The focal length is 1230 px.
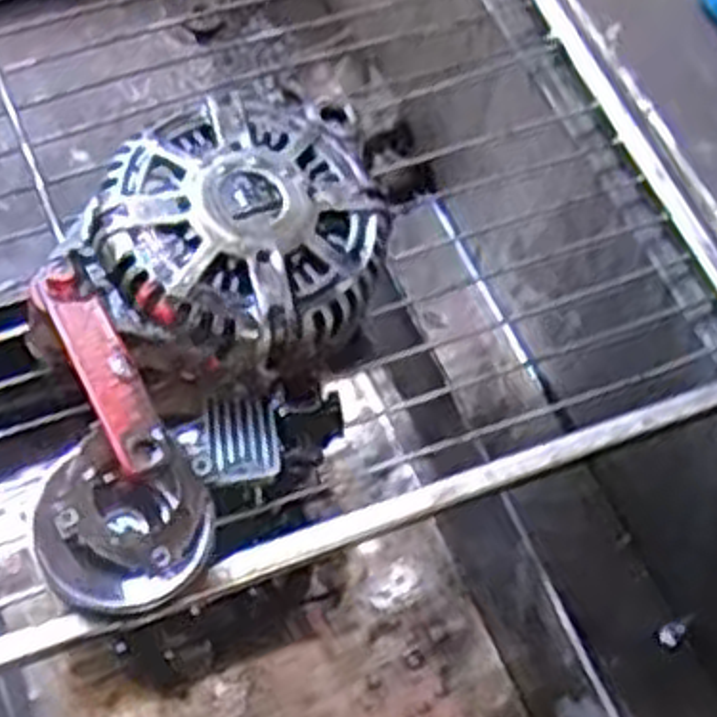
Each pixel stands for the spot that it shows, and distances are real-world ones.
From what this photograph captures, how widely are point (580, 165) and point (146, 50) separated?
239 mm

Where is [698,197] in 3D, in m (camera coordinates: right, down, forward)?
(0.170, -0.080, 0.636)

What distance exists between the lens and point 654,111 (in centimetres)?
66.0

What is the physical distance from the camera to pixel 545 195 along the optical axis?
2.136 ft

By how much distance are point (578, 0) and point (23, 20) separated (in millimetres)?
302

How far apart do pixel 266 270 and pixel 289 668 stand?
0.263 meters

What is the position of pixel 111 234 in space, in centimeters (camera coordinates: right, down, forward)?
(-10.6, -5.4, 52.4)

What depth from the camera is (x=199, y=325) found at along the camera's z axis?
1.703ft

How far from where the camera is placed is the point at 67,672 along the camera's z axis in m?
0.675

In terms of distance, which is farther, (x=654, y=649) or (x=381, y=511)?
(x=654, y=649)

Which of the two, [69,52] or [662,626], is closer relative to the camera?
[69,52]

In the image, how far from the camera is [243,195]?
546 millimetres

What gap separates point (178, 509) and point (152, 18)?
0.302 metres

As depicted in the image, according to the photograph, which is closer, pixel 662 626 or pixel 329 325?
pixel 329 325

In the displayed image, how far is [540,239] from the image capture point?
64.1 centimetres

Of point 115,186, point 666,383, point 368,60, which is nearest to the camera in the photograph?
point 115,186

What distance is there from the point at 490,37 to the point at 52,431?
337mm

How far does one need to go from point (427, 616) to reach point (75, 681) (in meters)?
0.204

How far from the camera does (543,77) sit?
2.248 ft

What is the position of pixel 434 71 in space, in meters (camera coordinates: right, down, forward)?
(0.041, -0.157, 0.684)

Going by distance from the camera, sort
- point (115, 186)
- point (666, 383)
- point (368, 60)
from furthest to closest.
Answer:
point (368, 60) > point (666, 383) > point (115, 186)

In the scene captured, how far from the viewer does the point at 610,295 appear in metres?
0.634

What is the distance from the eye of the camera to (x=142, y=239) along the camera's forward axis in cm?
52.5
